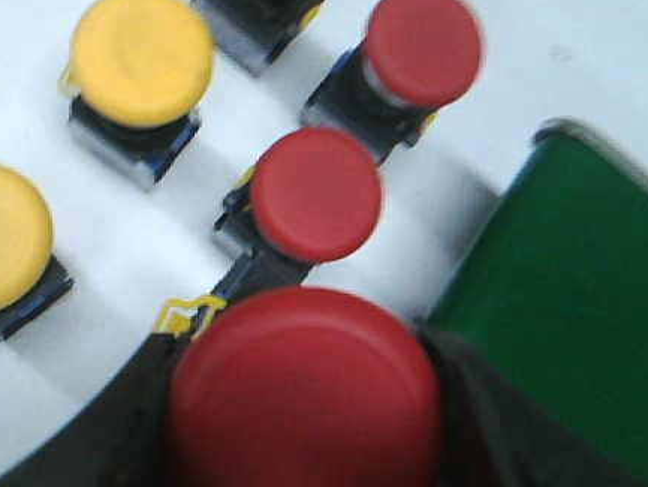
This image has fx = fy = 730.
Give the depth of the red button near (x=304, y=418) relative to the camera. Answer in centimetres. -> Approximately 10.1 cm.
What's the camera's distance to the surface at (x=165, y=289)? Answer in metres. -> Approximately 0.261 m.
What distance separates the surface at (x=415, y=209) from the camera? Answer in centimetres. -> Approximately 29.2 cm.
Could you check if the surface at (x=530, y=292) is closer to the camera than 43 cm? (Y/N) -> Y.
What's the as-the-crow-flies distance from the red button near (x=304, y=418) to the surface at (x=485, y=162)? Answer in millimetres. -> Approximately 223 mm.
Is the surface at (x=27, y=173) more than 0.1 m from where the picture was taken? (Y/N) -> Y.
